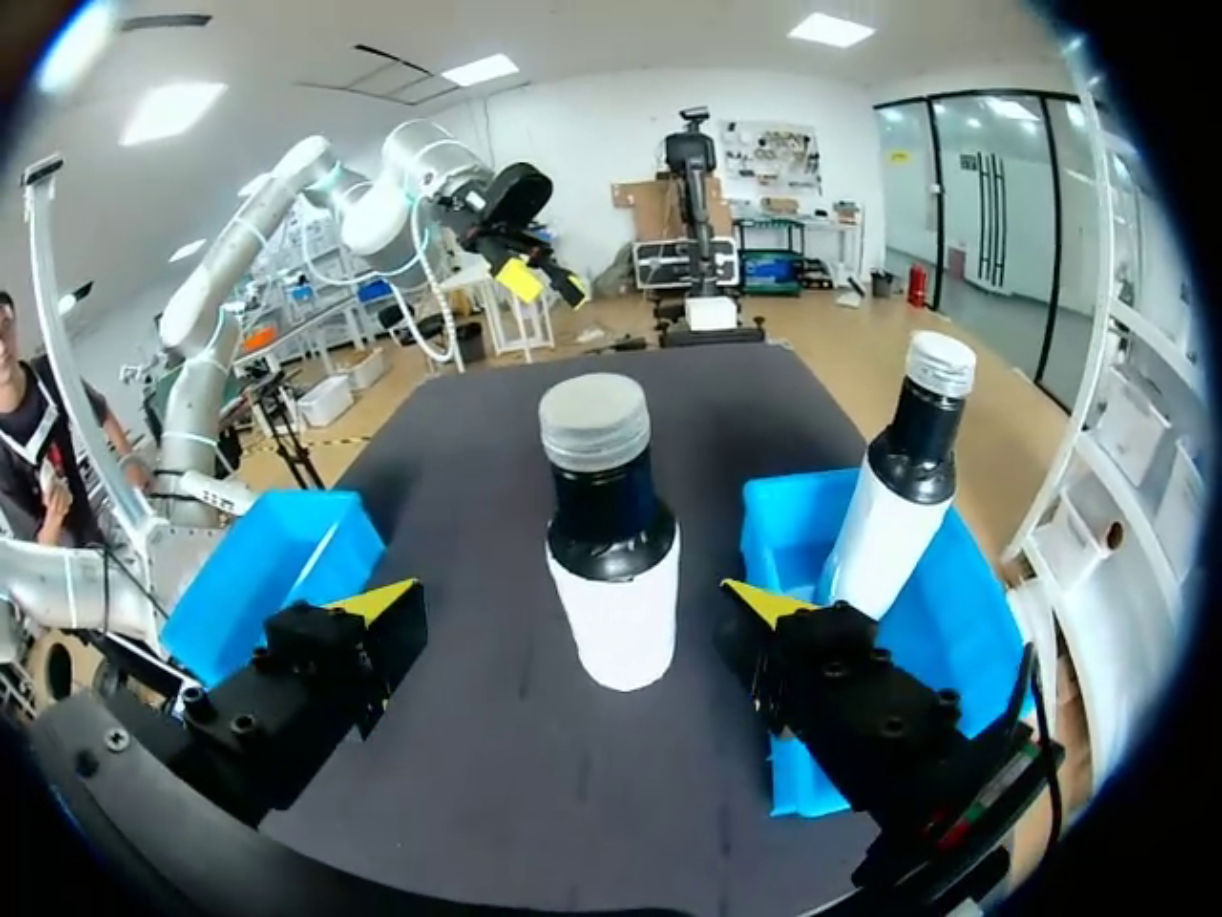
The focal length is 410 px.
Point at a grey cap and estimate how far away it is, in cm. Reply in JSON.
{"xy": [592, 415], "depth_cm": 13.9}
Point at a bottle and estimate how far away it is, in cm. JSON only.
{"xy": [613, 535], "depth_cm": 16.0}
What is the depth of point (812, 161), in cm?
304.7
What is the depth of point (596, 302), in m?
3.749
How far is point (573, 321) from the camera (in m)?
3.384
